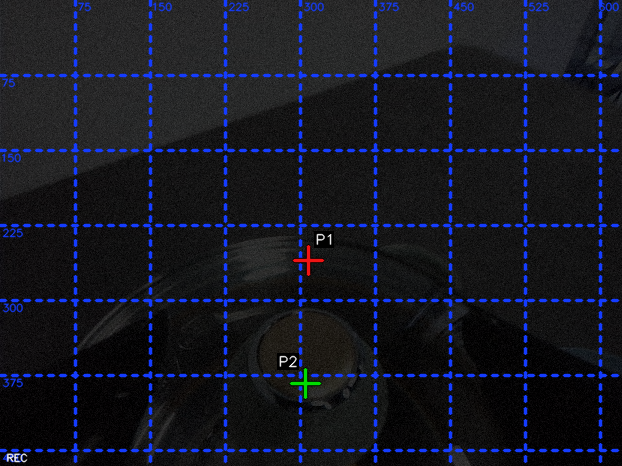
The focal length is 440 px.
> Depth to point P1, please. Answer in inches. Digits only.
11.8
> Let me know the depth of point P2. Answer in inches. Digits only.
6.9
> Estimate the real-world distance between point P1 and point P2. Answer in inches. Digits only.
5.2
